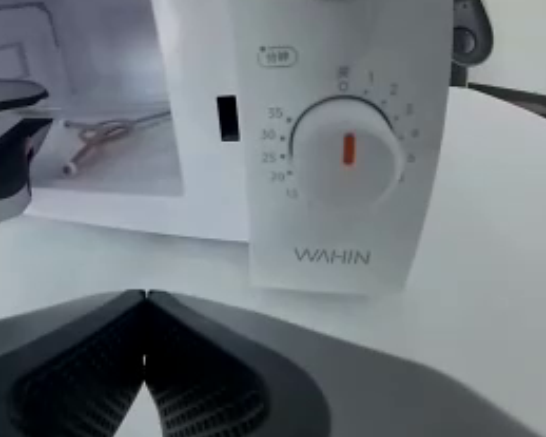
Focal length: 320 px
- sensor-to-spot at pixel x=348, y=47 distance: 10.1 centimeters
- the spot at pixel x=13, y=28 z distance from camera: 26.1 centimeters
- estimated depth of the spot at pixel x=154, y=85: 38.4 centimeters
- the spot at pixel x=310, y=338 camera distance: 9.2 centimeters
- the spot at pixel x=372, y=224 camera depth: 14.5 centimeters
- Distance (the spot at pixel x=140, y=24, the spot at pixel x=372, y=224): 37.4 centimeters
